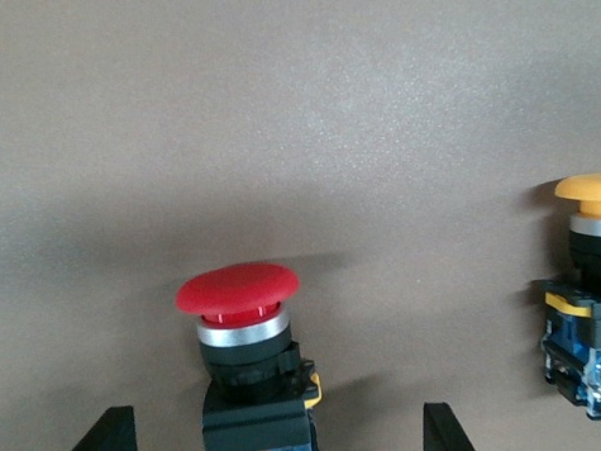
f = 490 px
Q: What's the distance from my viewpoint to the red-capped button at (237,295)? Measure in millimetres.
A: 145 millimetres
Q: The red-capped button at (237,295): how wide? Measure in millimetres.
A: 35 millimetres
